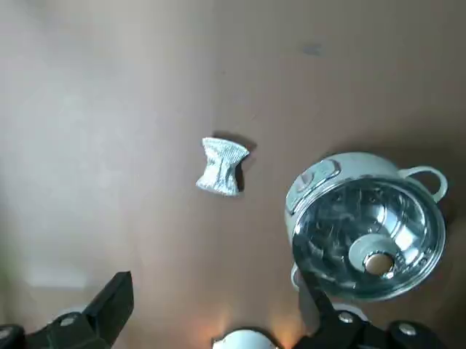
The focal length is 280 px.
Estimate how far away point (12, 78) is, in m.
0.57
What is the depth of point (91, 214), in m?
0.67
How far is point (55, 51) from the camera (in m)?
0.55
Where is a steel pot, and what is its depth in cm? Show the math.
Pixel: (366, 227)
Opposite edges: (361, 298), (368, 153)
Span in the image = √((368 - 361)² + (298 - 153)²) = 145 px
Physical span ≈ 26.3 cm
Depth = focal length · physical span / span in the image = 280 · 26.3 / 145 = 50.8 cm
